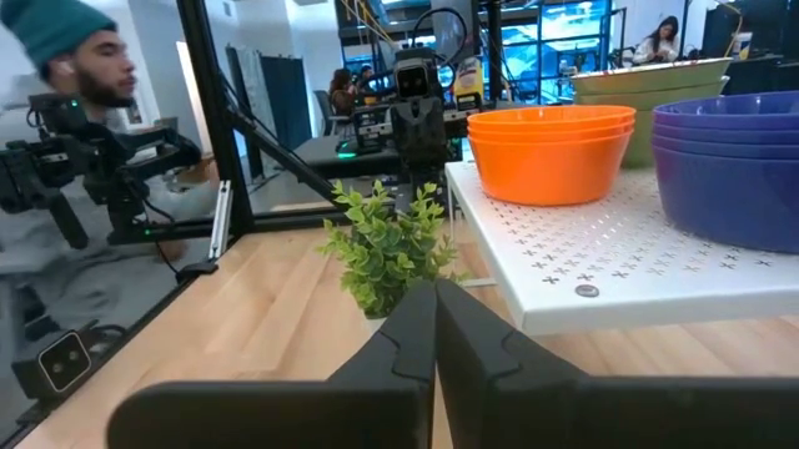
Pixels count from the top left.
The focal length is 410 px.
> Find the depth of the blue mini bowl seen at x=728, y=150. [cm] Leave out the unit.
18.1
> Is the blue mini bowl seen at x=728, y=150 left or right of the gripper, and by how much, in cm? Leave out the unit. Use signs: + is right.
14.0
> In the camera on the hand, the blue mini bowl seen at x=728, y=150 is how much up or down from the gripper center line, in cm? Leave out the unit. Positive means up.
2.5
